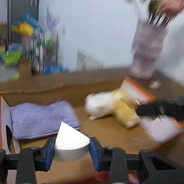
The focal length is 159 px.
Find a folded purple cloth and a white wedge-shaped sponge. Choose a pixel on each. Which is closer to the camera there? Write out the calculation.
Folded purple cloth: pixel (41, 119), depth ≈ 31.1 cm
White wedge-shaped sponge: pixel (70, 144), depth ≈ 14.3 cm
Compare the depths: 14.3 < 31.1
Closer: white wedge-shaped sponge
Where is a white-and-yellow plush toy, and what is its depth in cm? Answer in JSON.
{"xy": [111, 109], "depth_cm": 36.4}
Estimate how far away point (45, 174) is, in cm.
23.5
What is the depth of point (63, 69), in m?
1.879
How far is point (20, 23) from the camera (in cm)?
231.9
